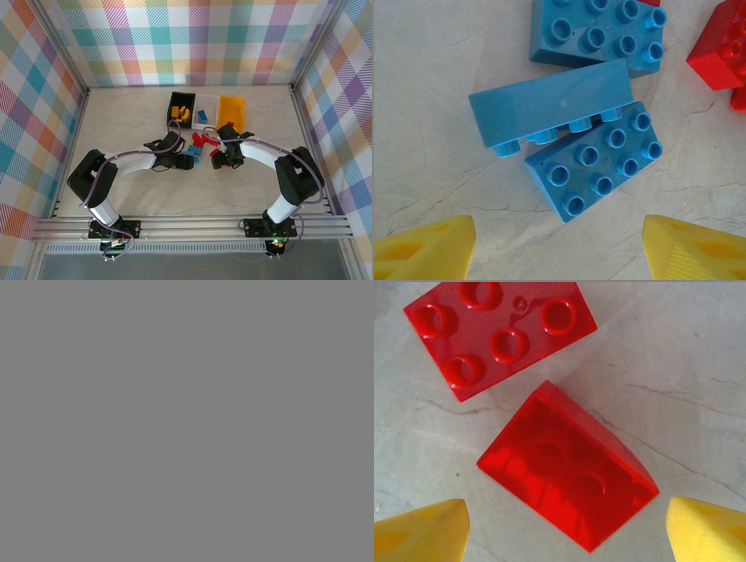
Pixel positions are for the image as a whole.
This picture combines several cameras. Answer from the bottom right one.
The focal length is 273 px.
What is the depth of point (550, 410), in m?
0.077
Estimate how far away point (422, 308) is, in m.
0.076
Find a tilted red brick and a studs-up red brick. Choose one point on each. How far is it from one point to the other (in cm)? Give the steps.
Tilted red brick: at (565, 475), depth: about 8.3 cm
Studs-up red brick: at (500, 315), depth: about 7.6 cm
Difference across the image: about 5.0 cm
Depth difference = 8.3 - 7.6 = 0.7 cm
Straight-line distance = sqrt(difference across the image^2 + depth difference^2) = sqrt(5.0^2 + 0.7^2) = 5.0 cm
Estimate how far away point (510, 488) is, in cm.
8.6
